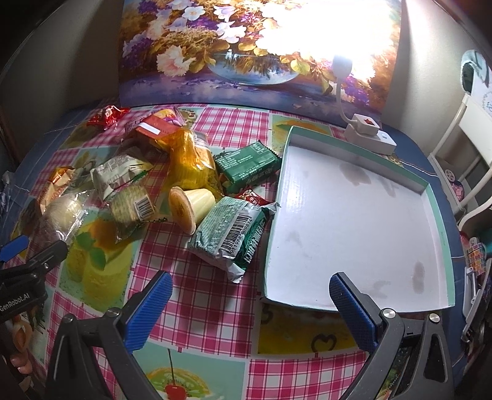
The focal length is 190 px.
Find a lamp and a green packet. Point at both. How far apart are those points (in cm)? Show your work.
Lamp: at (363, 132), depth ≈ 26.9 cm
Green packet: at (226, 239), depth ≈ 14.4 cm
Difference across the image ≈ 27.7 cm
Depth difference = 26.9 − 14.4 = 12.5 cm
Straight-line distance = √(difference across the image² + depth difference²) = √(27.7² + 12.5²) = 30.4 cm
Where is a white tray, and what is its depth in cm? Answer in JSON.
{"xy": [352, 213], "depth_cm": 21.4}
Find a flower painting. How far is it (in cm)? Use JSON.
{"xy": [292, 58], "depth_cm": 24.8}
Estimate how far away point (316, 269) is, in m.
0.175
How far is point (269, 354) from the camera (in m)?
0.133
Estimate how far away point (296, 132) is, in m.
0.249
